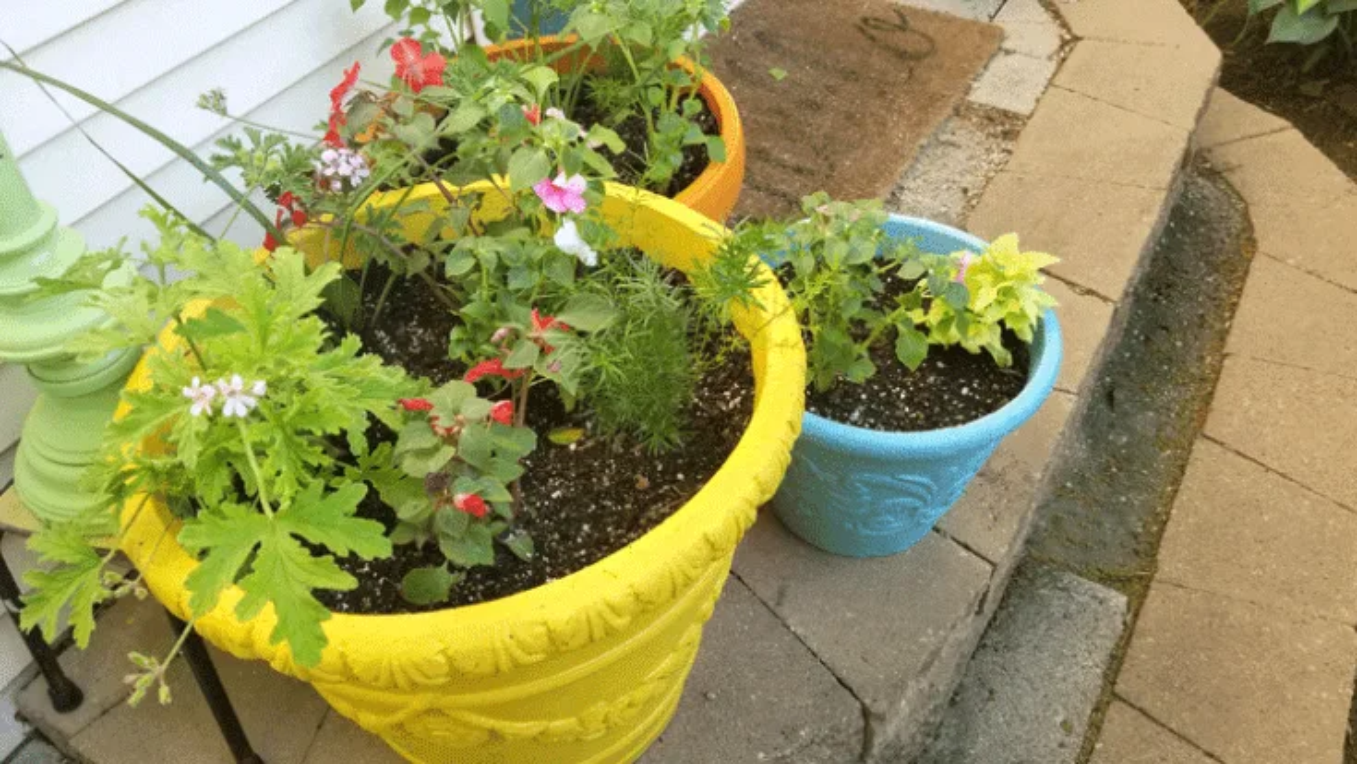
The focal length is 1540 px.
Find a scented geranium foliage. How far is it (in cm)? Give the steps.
Position in the image: (233, 441)
Opposite edges: (137, 696), (277, 250)
Size in pixels = √((277 - 137)² + (696 - 250)²) = 467 px
Actual size ≈ 32.1 cm
Depth = focal length × actual size / size in pixels = 1540 × 32.1 / 467 = 105.9 cm
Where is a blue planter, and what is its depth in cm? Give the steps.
Position in the image: (900, 464)
Opposite edges: (822, 549), (1047, 312)
Size in pixels = √((1047 - 822)² + (549 - 312)²) = 327 px
Actual size ≈ 31.4 cm
Depth = focal length × actual size / size in pixels = 1540 × 31.4 / 327 = 147.9 cm
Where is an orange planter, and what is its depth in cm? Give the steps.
Position in the image: (720, 106)
Opposite edges: (519, 39), (743, 178)
Size in pixels = √((743 - 519)² + (178 - 39)²) = 264 px
Actual size ≈ 28.0 cm
Depth = focal length × actual size / size in pixels = 1540 × 28.0 / 264 = 163.3 cm
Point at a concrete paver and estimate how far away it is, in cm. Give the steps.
Position in the image: (874, 619)
Opposite edges: (741, 543), (960, 667)
Size in pixels = √((960 - 741)² + (667 - 543)²) = 252 px
Actual size ≈ 25.5 cm
Depth = focal length × actual size / size in pixels = 1540 × 25.5 / 252 = 155.8 cm
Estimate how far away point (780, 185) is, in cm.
202.7
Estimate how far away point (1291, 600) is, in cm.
171.6
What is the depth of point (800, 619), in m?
1.54
